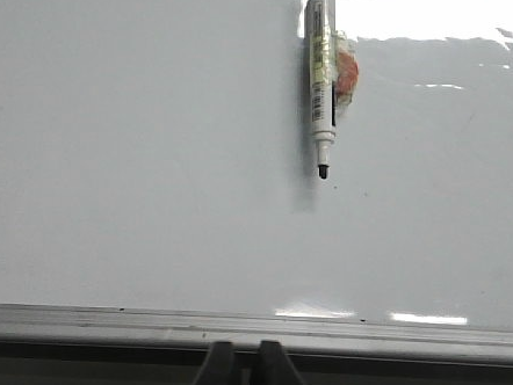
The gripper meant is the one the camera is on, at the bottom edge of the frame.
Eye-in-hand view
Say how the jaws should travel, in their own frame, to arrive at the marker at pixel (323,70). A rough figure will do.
5 cm right, then 4 cm up, then 25 cm forward.

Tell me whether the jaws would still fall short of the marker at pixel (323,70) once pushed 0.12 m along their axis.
Yes.

